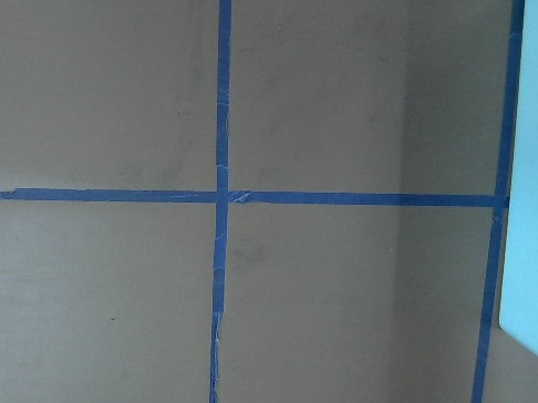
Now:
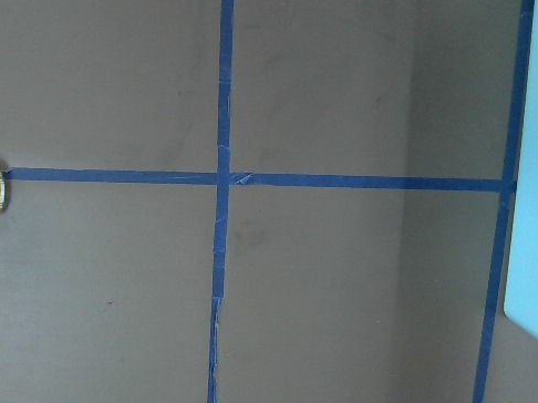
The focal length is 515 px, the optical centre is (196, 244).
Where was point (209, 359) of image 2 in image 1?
[210, 373]
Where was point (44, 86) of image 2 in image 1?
[47, 109]
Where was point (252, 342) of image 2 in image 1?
[253, 357]
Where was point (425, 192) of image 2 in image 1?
[420, 208]
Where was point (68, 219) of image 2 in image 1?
[71, 238]
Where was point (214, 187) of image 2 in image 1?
[213, 205]
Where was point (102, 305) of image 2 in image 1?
[105, 321]
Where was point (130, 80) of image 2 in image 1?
[130, 102]
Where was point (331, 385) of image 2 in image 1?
[330, 398]
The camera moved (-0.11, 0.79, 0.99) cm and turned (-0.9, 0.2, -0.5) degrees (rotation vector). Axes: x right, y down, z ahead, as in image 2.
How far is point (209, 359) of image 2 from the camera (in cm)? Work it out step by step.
Match in image 1: (210, 373)
Lens distortion: small
Without the rotation = (210, 373) rotated by (0.9, -0.2, 0.5) degrees = (207, 365)
Shift in y = 365 − 359 = 6 px, too small to triangulate
Depth ≈ 45.6 cm
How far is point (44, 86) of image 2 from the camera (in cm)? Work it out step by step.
Match in image 1: (47, 109)
Lens distortion: small
Without the rotation = (47, 109) rotated by (0.9, -0.2, 0.5) degrees = (46, 99)
Shift in y = 99 − 86 = 13 px
Pixels from centre = 99 − 244 = -145 px
Depth = (focal length × move down − pixels from centre × move ahead) ÷ shift = (515 × 0.79 − (-145) × 0.99) ÷ 13 = (406.85 − (-143.55)) ÷ 13 = 550.4 ÷ 13 = 42.3 cm
